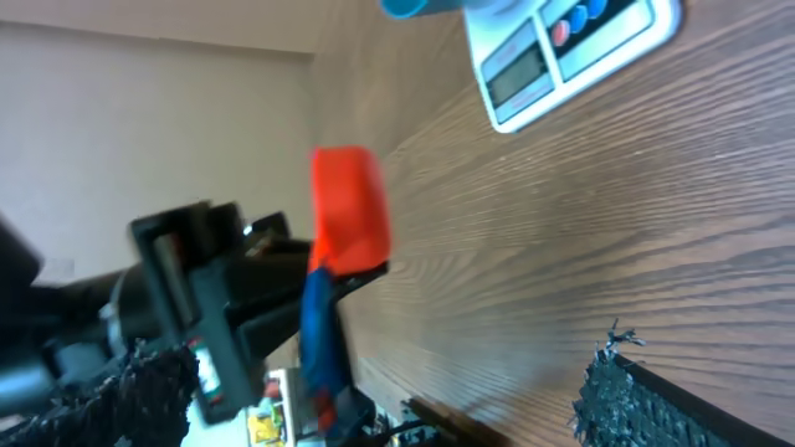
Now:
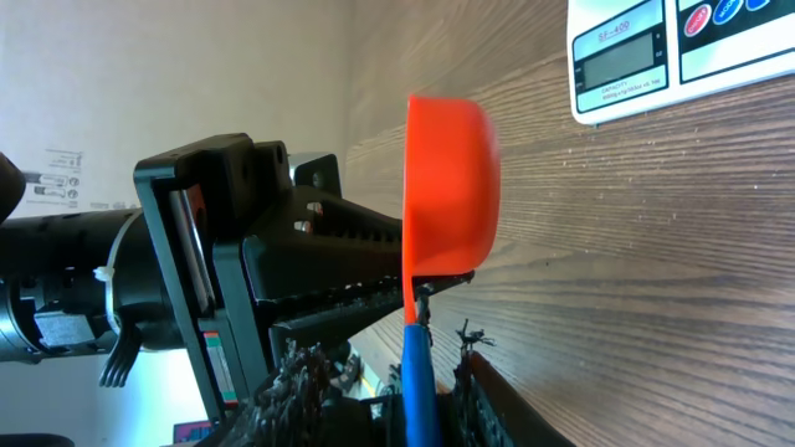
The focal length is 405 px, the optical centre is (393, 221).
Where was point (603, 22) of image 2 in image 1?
[497, 49]
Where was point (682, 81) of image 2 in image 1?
[564, 81]
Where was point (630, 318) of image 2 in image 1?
[582, 291]
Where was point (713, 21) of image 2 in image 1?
[572, 31]
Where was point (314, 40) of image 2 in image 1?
[278, 113]
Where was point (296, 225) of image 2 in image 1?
[249, 251]
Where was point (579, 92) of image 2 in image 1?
[495, 107]
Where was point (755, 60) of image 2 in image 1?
[607, 53]
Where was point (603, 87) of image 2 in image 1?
[510, 99]
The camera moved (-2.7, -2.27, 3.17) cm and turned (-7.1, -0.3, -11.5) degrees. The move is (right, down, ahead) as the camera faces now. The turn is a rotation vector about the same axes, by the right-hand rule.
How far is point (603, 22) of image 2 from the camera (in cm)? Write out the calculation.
Same point in image 1: (497, 49)
Lens distortion: small
Without the rotation = (497, 49) rotated by (7.1, 0.3, 11.5) degrees = (545, 13)
Parallax in x = 545 − 603 = -58 px
Pixels from centre = 545 − 393 = 152 px
Depth = (focal length × move right − pixels from centre × move ahead) / parallax = (405 × (-2.7) − 152 × 3.17) / (-58) = (-1093.5 − 481.84) / (-58) = -1575.34 / (-58) = 27.2 cm
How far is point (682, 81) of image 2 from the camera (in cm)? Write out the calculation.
Same point in image 1: (564, 81)
Lens distortion: small
Without the rotation = (564, 81) rotated by (7.1, 0.3, 11.5) degrees = (606, 62)
Parallax in x = 606 − 682 = -76 px
Pixels from centre = 606 − 393 = 213 px
Depth = (focal length × move right − pixels from centre × move ahead) / parallax = (405 × (-2.7) − 213 × 3.17) / (-76) = (-1093.5 − 675.21) / (-76) = -1768.71 / (-76) = 23.3 cm
